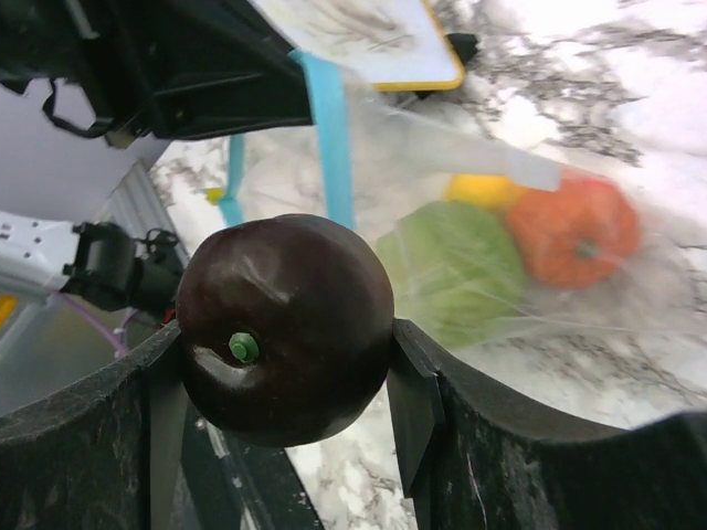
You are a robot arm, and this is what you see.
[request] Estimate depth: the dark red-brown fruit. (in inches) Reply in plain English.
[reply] Relative to the camera, the dark red-brown fruit sits at a depth of 4.2 inches.
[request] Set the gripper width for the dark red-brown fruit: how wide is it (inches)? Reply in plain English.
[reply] The width across the dark red-brown fruit works out to 2.0 inches.
